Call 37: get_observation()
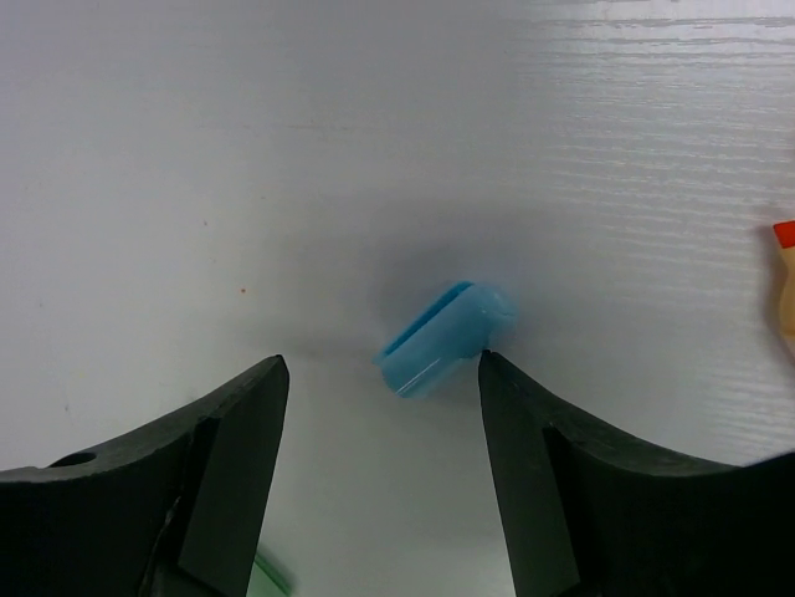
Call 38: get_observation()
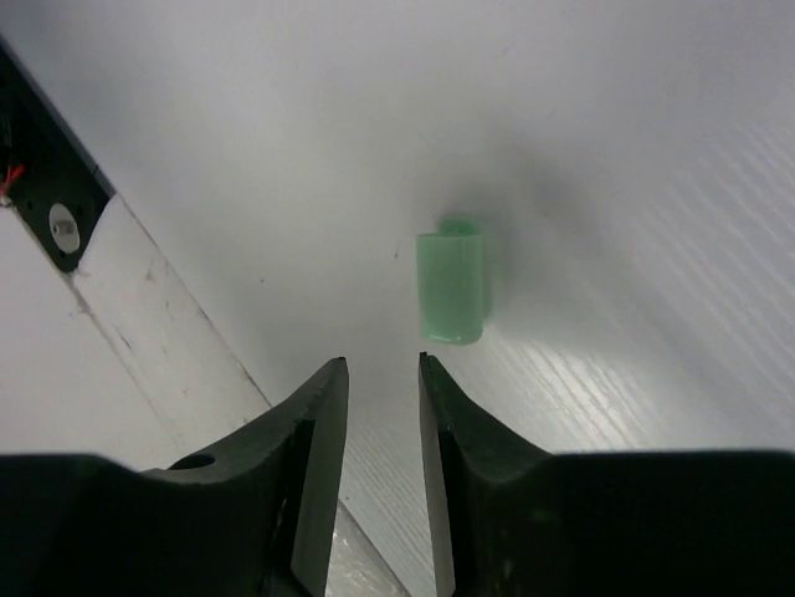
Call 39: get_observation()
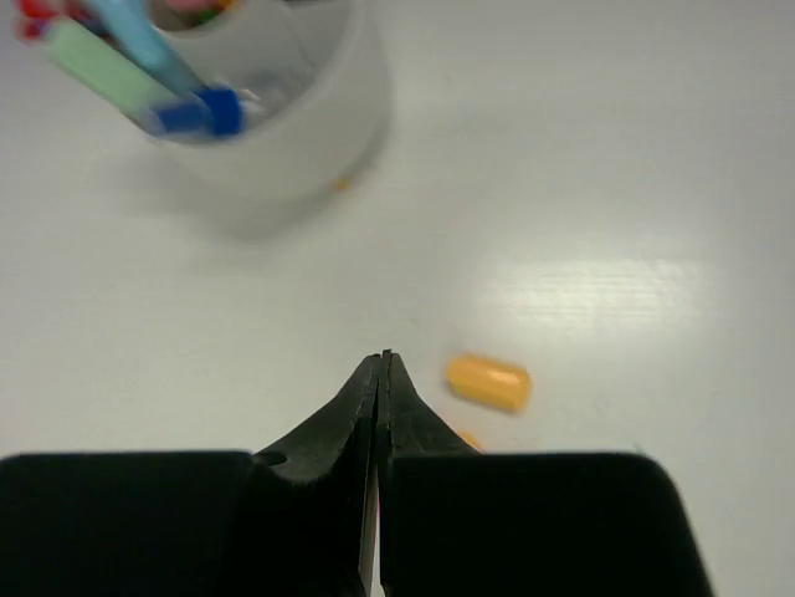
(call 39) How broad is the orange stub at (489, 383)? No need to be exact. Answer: From the image, the width of the orange stub at (489, 383) is estimated at 3 centimeters.
